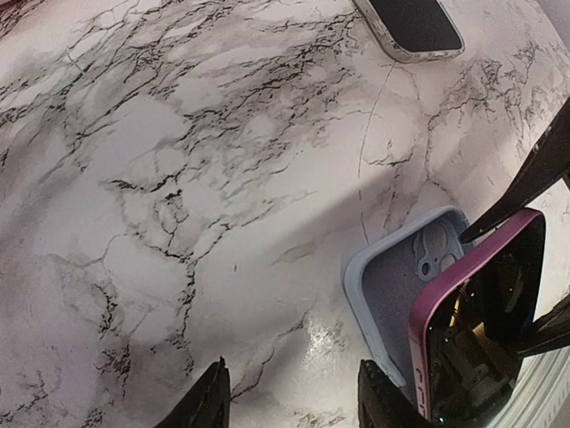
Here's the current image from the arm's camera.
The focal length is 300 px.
Lining my fingers up with the phone at (414, 30) takes a sideways move of 2.9 inches to the right.
Along the tool axis, the phone at (414, 30) sits beyond the tool tip by 4.6 inches.
